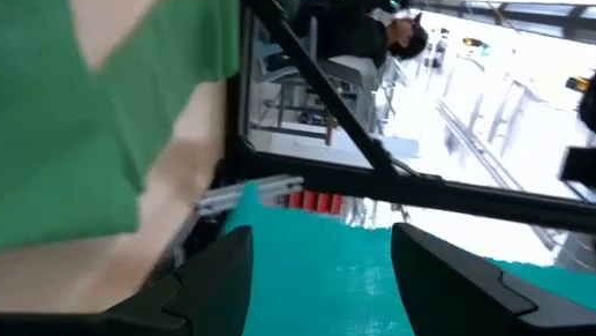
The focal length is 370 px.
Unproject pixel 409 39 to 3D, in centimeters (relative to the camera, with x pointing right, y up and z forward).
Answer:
(66.1, 75.9, 225.1)

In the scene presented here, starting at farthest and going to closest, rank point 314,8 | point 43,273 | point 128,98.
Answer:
1. point 314,8
2. point 128,98
3. point 43,273

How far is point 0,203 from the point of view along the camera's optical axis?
0.477 ft

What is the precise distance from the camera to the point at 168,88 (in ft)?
0.997

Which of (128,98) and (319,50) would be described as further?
(319,50)

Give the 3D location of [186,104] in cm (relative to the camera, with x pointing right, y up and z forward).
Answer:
(-10.6, 6.0, 35.0)

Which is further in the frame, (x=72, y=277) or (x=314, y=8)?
(x=314, y=8)

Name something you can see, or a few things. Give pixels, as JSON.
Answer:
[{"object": "bandage strip", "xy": [310, 276]}]

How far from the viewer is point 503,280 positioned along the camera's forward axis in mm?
70

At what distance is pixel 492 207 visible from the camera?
51.6 cm

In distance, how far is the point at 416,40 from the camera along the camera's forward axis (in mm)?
2267

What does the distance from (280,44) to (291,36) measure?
0.053 ft

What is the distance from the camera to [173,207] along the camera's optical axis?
1.190ft

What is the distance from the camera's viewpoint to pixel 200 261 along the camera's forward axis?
0.255 ft

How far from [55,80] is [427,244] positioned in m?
0.179

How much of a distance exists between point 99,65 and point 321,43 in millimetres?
2104

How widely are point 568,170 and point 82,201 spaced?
1.389 ft

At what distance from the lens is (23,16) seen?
15.1cm
